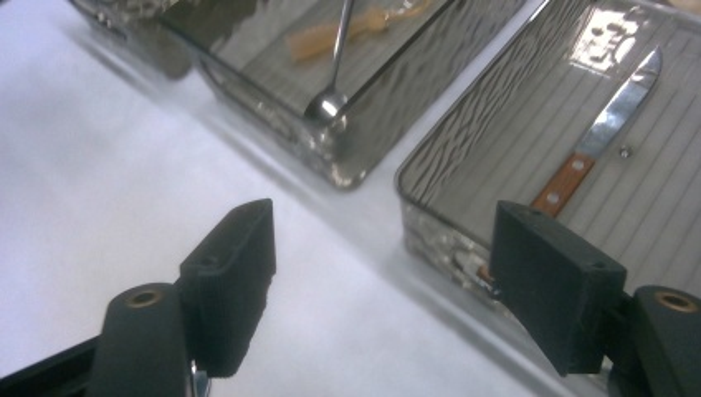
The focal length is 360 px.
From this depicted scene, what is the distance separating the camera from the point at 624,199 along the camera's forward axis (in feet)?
0.684

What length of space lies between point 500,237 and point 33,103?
1.332ft

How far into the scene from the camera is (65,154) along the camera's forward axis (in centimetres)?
29.0

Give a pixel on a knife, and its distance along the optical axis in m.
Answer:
(614,124), 0.228 m

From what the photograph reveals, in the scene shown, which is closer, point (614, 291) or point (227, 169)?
point (614, 291)

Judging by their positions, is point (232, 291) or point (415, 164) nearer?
point (232, 291)

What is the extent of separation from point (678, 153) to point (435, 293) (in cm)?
17.1

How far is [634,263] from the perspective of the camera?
193 millimetres

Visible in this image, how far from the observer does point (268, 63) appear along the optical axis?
0.970ft

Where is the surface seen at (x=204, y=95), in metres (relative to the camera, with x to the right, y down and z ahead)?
(-0.120, -0.085, 0.295)

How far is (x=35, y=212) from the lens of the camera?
0.269 metres

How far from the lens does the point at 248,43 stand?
11.40 inches

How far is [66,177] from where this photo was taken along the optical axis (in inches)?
10.98

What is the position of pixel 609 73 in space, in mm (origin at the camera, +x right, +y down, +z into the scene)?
(179, -86, 246)

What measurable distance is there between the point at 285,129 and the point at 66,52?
29.0cm

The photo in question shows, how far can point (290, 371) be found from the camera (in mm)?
197

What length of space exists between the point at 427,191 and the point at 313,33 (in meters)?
0.164

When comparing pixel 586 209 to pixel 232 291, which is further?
pixel 586 209
